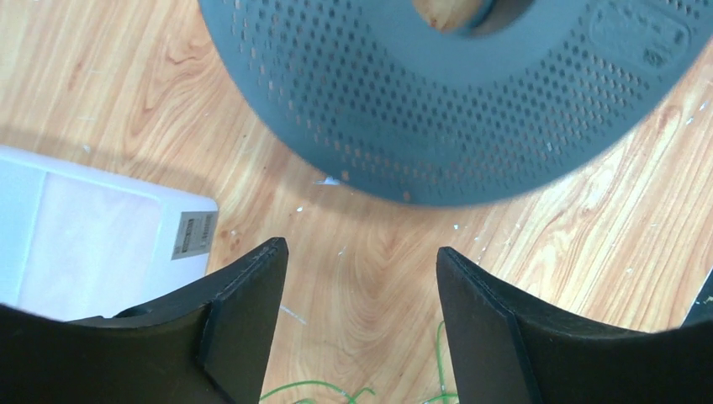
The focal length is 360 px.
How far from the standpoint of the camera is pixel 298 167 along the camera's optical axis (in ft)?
0.804

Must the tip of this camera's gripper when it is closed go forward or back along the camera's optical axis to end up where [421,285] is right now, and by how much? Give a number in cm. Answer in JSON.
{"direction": "forward", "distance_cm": 8.3}

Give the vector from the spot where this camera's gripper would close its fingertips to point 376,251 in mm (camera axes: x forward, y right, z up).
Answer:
(87, 9, -11)

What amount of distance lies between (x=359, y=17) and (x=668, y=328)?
0.249 m

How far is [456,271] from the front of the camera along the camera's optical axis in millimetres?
117

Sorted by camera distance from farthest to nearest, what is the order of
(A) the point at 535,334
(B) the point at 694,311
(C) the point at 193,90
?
(C) the point at 193,90, (B) the point at 694,311, (A) the point at 535,334

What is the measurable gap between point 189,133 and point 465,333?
0.234 metres

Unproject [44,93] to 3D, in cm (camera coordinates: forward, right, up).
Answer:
(27.8, -24.7, 8.7)

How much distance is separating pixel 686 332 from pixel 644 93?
15.4 centimetres

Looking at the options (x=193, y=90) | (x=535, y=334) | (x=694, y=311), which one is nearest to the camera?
(x=535, y=334)

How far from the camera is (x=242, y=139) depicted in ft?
0.826

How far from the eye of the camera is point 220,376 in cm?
8.4

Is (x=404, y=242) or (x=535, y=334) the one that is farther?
(x=404, y=242)

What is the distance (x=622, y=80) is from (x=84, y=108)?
34.4 cm

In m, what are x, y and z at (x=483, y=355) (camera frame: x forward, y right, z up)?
(0.091, 0.030, -0.038)

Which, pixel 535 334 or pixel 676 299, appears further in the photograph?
pixel 676 299

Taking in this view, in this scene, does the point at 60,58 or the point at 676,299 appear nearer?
the point at 676,299

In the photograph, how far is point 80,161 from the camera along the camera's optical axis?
27.3 cm

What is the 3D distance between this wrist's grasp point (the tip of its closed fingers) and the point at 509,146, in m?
0.079

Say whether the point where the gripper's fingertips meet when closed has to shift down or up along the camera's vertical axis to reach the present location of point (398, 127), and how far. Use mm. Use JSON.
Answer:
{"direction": "up", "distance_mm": 52}

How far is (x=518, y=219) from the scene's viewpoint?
222mm

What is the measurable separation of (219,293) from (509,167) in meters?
0.130

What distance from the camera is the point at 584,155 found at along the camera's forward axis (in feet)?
0.527

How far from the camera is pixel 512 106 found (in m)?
0.153

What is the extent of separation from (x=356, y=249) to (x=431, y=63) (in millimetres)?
130

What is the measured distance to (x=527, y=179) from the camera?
164mm

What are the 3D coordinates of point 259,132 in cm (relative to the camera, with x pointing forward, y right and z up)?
(25.0, -7.1, 5.0)
